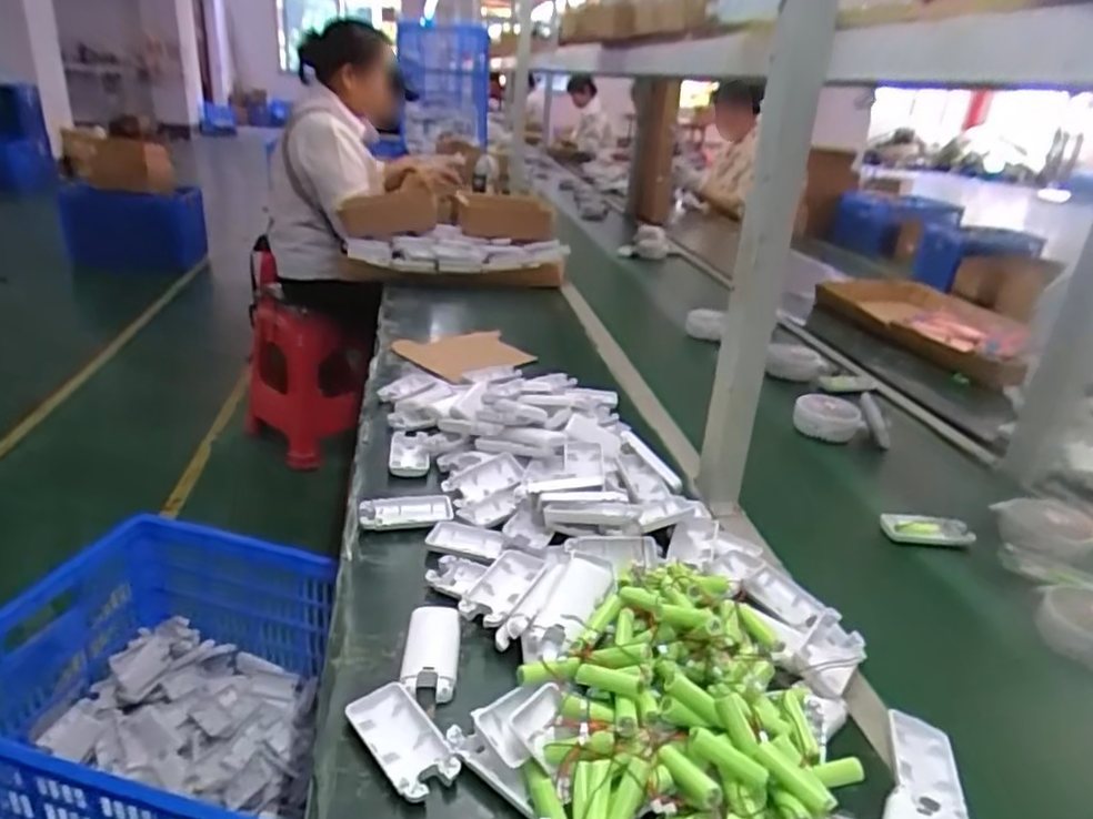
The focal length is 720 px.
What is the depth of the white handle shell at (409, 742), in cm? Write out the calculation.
Edge pixels: (379, 687), (447, 786)
True size ≈ 8.5 cm
Size in pixels = √((447 − 379)² + (786 − 687)²) = 120 px
Depth = focal length × true size / size in pixels = 720 × 8.5 / 120 = 51.0 cm
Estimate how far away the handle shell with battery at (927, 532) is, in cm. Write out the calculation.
Edge pixels: (880, 527), (975, 535)
True size ≈ 10.6 cm
Size in pixels = √((975 − 880)² + (535 − 527)²) = 95 px
Depth = focal length × true size / size in pixels = 720 × 10.6 / 95 = 80.3 cm
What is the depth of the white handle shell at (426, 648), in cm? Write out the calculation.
Edge pixels: (453, 608), (437, 703)
True size ≈ 8.1 cm
Size in pixels = √((453 − 437)² + (703 − 608)²) = 96 px
Depth = focal length × true size / size in pixels = 720 × 8.1 / 96 = 60.8 cm
